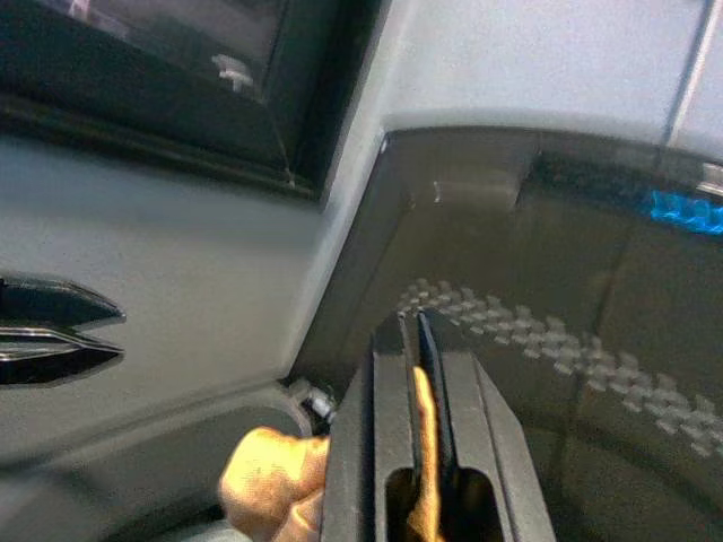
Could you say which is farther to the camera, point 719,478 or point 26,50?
point 26,50

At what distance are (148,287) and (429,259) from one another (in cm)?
28.8

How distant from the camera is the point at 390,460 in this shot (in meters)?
0.066

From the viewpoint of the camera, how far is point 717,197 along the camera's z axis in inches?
10.33

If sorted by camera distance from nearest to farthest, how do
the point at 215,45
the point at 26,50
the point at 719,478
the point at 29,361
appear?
the point at 29,361, the point at 719,478, the point at 26,50, the point at 215,45

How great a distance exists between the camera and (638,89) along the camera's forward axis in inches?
16.73

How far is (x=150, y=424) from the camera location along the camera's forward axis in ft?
1.135

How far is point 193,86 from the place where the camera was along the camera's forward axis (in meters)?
0.462

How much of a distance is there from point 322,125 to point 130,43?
228mm

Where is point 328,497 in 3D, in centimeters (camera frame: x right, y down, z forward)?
(-0.5, 3.3, 6.3)

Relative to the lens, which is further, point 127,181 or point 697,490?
point 127,181

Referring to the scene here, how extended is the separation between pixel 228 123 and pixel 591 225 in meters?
0.382

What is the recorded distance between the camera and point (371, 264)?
399 mm

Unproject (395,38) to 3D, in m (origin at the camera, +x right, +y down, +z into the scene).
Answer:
(0.044, -0.290, 0.585)

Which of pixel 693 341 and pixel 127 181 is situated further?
pixel 127 181

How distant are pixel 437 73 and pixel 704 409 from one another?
0.444m

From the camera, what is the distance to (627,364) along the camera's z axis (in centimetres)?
28.4

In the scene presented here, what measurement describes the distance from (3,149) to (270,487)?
354 mm

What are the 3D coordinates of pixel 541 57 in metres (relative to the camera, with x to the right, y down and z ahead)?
(0.193, -0.222, 0.486)

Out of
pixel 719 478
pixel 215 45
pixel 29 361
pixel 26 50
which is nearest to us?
pixel 29 361

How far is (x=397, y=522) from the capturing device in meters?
0.068

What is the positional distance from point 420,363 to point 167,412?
0.334 m

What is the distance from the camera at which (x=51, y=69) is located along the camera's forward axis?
14.36 inches
